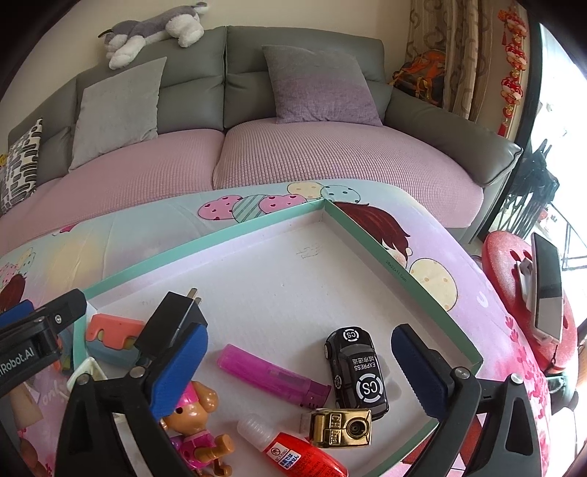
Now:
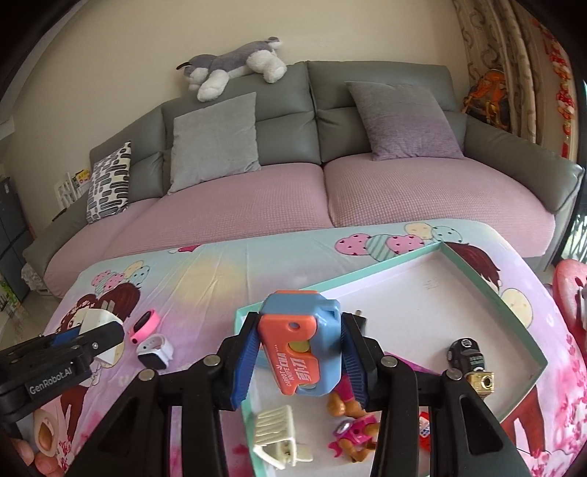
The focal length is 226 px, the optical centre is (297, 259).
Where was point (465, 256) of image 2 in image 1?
[361, 218]
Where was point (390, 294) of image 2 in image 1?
[249, 265]
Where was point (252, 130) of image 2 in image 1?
[154, 96]
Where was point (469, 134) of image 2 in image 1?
[393, 104]
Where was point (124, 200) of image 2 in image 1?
[32, 183]
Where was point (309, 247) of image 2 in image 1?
[171, 214]
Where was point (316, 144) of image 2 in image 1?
[220, 108]
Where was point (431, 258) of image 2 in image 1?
[314, 220]
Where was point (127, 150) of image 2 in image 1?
[38, 128]
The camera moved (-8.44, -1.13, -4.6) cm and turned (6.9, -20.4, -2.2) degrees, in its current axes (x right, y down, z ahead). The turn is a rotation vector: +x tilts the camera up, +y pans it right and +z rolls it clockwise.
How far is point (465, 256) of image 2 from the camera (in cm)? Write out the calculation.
In image 1: (361, 218)
Lens distortion: too large to triangulate
Estimated depth ≈ 27.3 cm
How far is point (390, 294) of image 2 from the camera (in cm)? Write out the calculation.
In image 1: (249, 265)
Lens distortion: too large to triangulate
Estimated depth ≈ 26.0 cm
